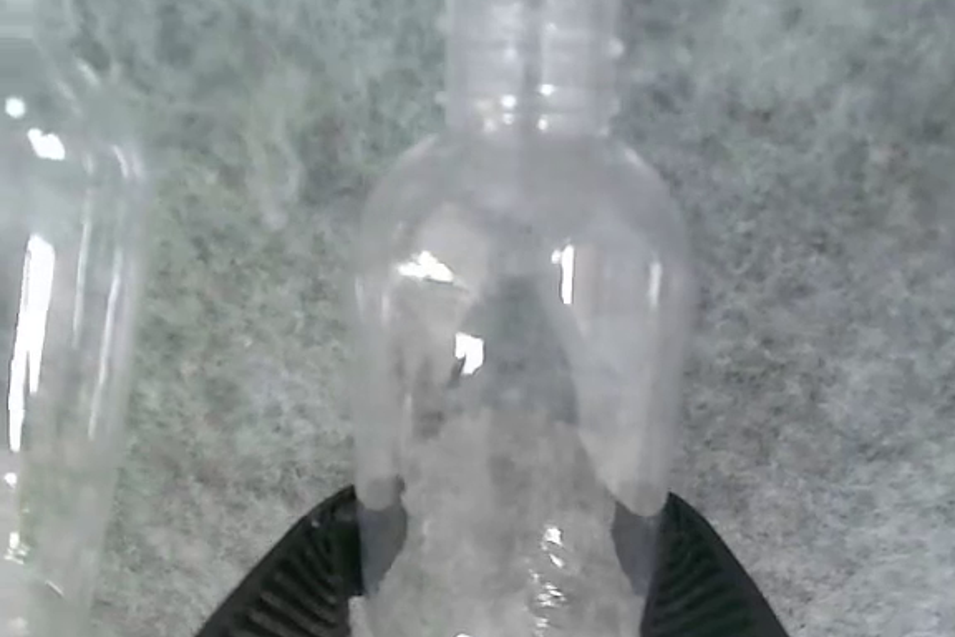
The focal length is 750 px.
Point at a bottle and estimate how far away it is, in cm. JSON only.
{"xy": [526, 291], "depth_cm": 10.4}
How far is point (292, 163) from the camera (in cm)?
10.4
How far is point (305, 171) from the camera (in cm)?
10.5
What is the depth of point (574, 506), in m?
0.12
